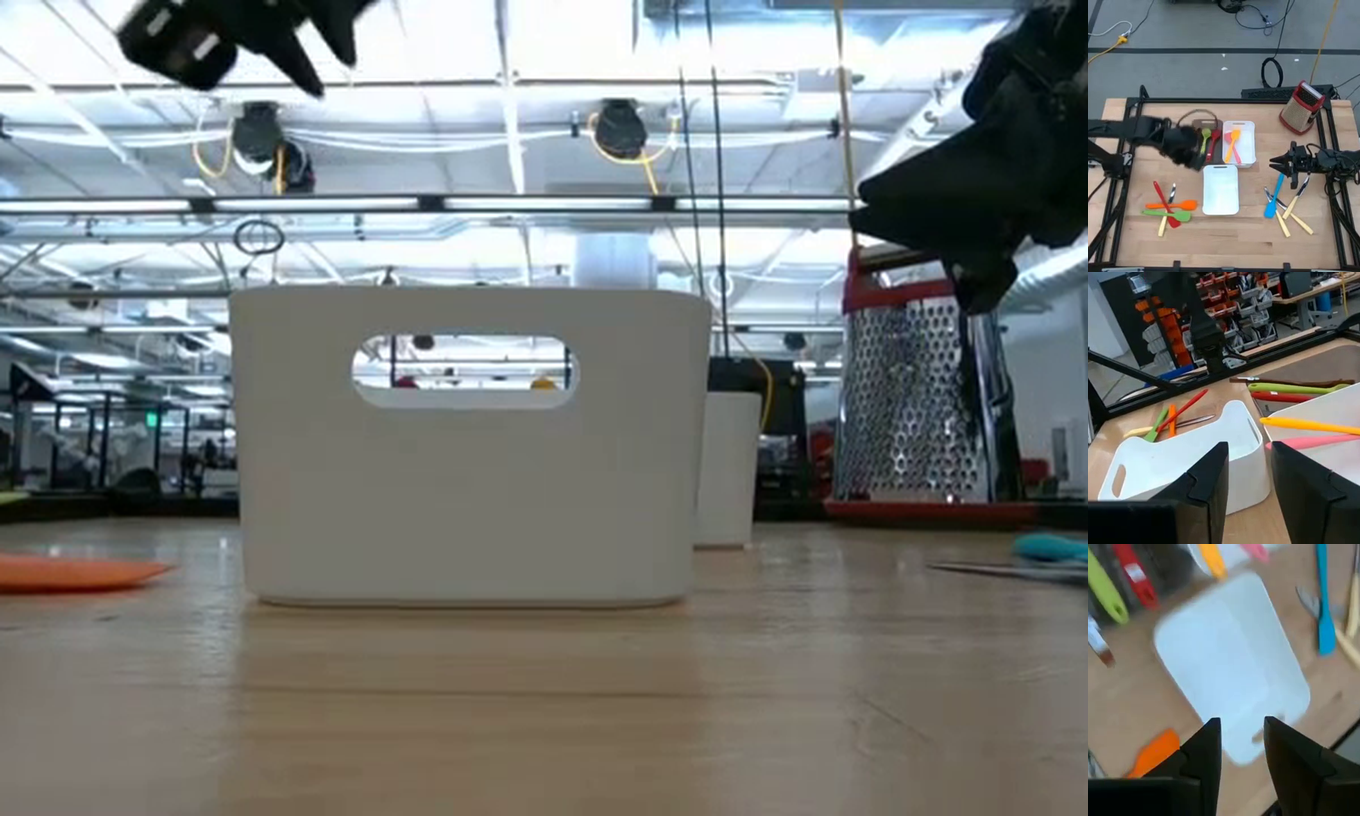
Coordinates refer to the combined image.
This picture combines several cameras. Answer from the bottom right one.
Say how far the tool tip is from the empty white tray located at (1231, 664). In millimetres, please. Reply in plain English.
The empty white tray located at (1231, 664) lies roughly 251mm from the fingertips.
